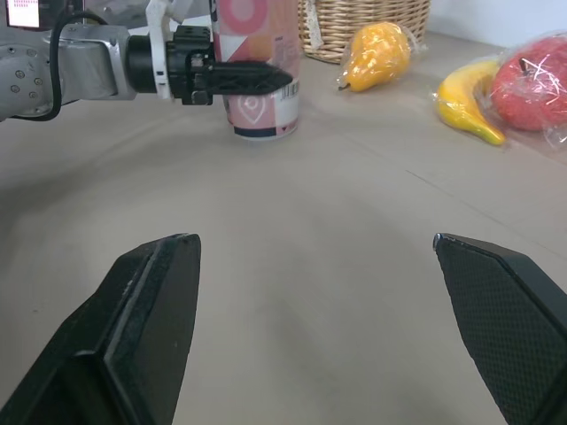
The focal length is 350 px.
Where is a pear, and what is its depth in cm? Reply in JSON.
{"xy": [376, 53], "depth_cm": 37.2}
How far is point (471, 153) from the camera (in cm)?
28.5
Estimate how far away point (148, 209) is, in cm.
25.4
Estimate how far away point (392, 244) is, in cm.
20.7
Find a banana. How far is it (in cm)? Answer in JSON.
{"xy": [465, 101], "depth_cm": 32.9}
